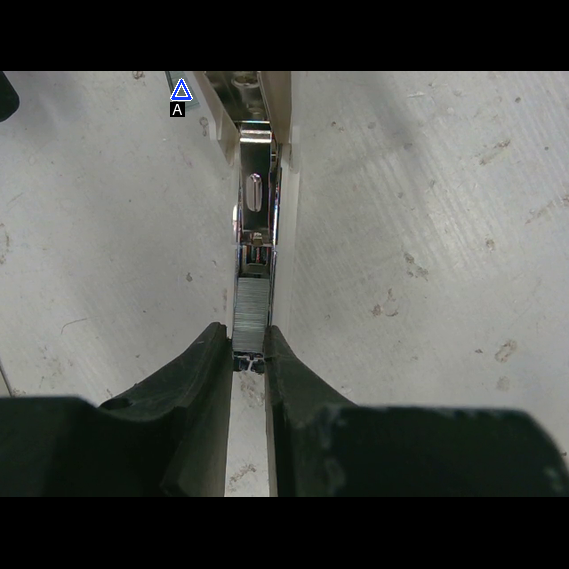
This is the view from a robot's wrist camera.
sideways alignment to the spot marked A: left 1.2 inches
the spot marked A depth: 6.7 inches
